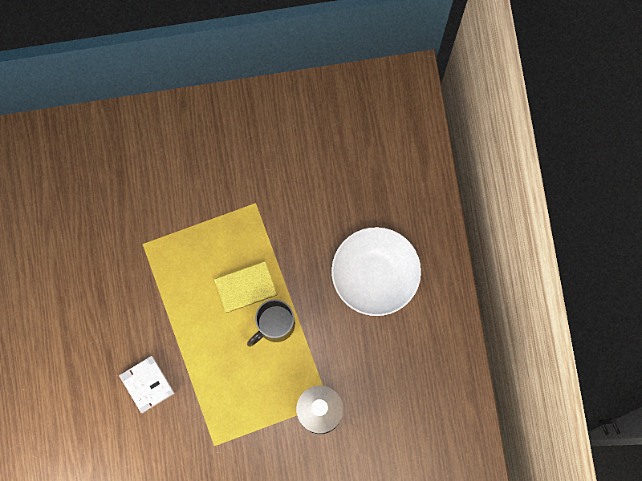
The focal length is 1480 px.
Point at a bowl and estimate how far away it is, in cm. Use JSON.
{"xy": [375, 271], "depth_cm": 304.2}
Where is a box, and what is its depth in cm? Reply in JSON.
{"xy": [147, 384], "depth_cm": 298.8}
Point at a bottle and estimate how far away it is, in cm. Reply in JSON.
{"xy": [319, 410], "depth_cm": 269.6}
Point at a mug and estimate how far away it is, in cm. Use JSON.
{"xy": [273, 322], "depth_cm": 302.7}
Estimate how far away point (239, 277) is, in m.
3.020
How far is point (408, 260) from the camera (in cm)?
302.7
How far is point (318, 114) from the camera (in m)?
3.095
